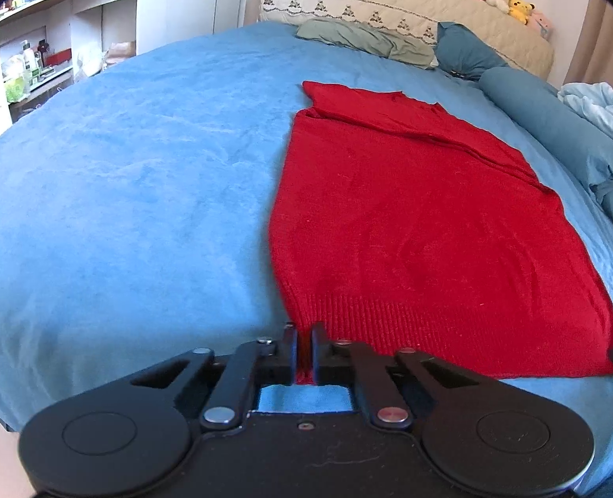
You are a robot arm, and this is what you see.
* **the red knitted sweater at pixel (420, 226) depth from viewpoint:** 10 inches.
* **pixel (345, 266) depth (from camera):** 8 inches.
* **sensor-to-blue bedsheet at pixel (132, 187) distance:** 9 inches.
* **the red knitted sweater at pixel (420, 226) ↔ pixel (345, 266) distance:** 4 inches.
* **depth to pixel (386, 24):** 47 inches.
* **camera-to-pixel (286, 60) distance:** 25 inches.
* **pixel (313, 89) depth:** 18 inches.
